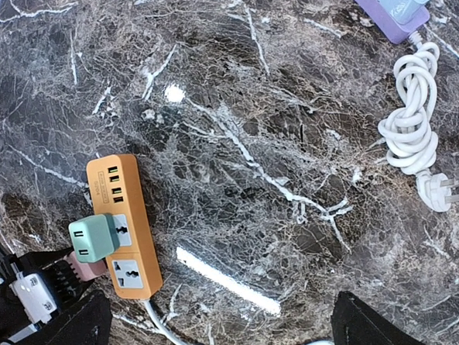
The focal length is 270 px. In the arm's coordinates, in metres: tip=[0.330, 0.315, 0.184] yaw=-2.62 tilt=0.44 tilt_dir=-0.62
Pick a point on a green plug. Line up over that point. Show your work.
Green plug: pixel (94, 234)
Where the gripper would land: (256, 219)
Error right in the picture ~ -0.143 m
Error up in the picture ~ -0.008 m
Picture right, in the arm's axes = (cos(yaw), sin(yaw)) = (cos(-2.62), sin(-2.62)) = (-0.867, -0.498)
Picture up, in the arm's axes = (-sin(yaw), cos(yaw)) = (0.498, -0.867)
Move = error right * picture right + error up * picture up = -0.143 * (-0.867, -0.498) + (-0.008) * (0.498, -0.867) = (0.120, 0.078) m
Target = tip + move = (0.330, 0.315) + (0.120, 0.078) = (0.450, 0.393) m
Distance to move = sqrt(0.120**2 + 0.078**2) = 0.143 m
Lined up before the move (within 0.02 m)? 0.143 >= 0.02, so no
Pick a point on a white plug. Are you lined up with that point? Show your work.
White plug: pixel (434, 188)
Where the gripper would land: (256, 219)
Error right in the picture ~ 0.164 m
Error up in the picture ~ 0.035 m
Picture right, in the arm's axes = (cos(yaw), sin(yaw)) = (cos(-2.62), sin(-2.62)) = (-0.867, -0.498)
Picture up, in the arm's axes = (-sin(yaw), cos(yaw)) = (0.498, -0.867)
Move = error right * picture right + error up * picture up = 0.164 * (-0.867, -0.498) + 0.035 * (0.498, -0.867) = (-0.125, -0.112) m
Target = tip + move = (0.330, 0.315) + (-0.125, -0.112) = (0.205, 0.203) m
Distance to move = sqrt((-0.125)**2 + (-0.112)**2) = 0.168 m
Lined up (within 0.02 m)? 0.168 >= 0.02, so no
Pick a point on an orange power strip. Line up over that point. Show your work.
Orange power strip: pixel (113, 174)
Where the gripper would land: (256, 219)
Error right in the picture ~ -0.141 m
Error up in the picture ~ 0.045 m
Picture right, in the arm's axes = (cos(yaw), sin(yaw)) = (cos(-2.62), sin(-2.62)) = (-0.867, -0.498)
Picture up, in the arm's axes = (-sin(yaw), cos(yaw)) = (0.498, -0.867)
Move = error right * picture right + error up * picture up = -0.141 * (-0.867, -0.498) + 0.045 * (0.498, -0.867) = (0.145, 0.031) m
Target = tip + move = (0.330, 0.315) + (0.145, 0.031) = (0.475, 0.346) m
Distance to move = sqrt(0.145**2 + 0.031**2) = 0.148 m
Lined up before the move (within 0.02 m)? 0.148 >= 0.02, so no
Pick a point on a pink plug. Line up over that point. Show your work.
Pink plug: pixel (87, 271)
Where the gripper would land: (256, 219)
Error right in the picture ~ -0.197 m
Error up in the picture ~ -0.072 m
Picture right, in the arm's axes = (cos(yaw), sin(yaw)) = (cos(-2.62), sin(-2.62)) = (-0.867, -0.498)
Picture up, in the arm's axes = (-sin(yaw), cos(yaw)) = (0.498, -0.867)
Move = error right * picture right + error up * picture up = -0.197 * (-0.867, -0.498) + (-0.072) * (0.498, -0.867) = (0.135, 0.161) m
Target = tip + move = (0.330, 0.315) + (0.135, 0.161) = (0.465, 0.476) m
Distance to move = sqrt(0.135**2 + 0.161**2) = 0.210 m
Lined up before the move (within 0.02 m)? 0.210 >= 0.02, so no
